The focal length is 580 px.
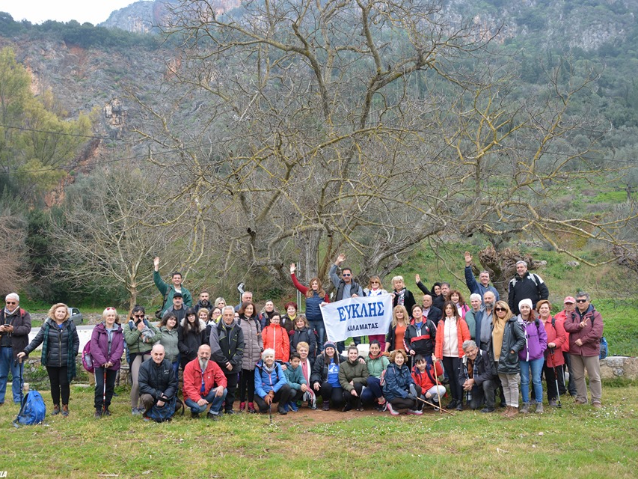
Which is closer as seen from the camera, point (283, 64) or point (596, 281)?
point (283, 64)

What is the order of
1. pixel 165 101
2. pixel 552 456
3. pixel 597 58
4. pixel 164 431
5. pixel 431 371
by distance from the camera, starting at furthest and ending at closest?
pixel 597 58 → pixel 165 101 → pixel 431 371 → pixel 164 431 → pixel 552 456

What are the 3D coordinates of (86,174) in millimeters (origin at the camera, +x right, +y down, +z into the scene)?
(-19130, -5381, 47414)

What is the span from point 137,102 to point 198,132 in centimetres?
406

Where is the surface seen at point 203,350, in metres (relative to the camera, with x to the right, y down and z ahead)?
(-1.66, 1.59, 8.28)

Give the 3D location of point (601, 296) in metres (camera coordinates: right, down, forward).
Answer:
(11.61, 2.32, 24.14)

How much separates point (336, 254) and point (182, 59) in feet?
17.5

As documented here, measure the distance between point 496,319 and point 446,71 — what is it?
559 cm

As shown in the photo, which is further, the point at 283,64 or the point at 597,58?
the point at 597,58

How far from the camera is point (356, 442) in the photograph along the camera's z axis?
22.7 ft

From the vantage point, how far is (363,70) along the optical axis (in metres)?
14.7

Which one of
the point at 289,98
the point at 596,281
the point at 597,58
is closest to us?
the point at 289,98

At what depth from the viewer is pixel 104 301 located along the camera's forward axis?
32.4 m

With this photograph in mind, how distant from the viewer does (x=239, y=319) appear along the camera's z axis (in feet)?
30.3

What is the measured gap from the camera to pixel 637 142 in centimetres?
4424

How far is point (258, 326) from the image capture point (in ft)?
31.3

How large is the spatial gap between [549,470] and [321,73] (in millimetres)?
9352

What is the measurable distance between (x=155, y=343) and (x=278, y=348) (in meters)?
2.00

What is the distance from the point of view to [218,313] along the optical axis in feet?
33.0

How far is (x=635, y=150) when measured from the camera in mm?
39368

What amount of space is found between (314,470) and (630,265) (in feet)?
43.2

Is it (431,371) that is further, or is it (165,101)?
(165,101)

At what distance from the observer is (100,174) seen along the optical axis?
3105 centimetres
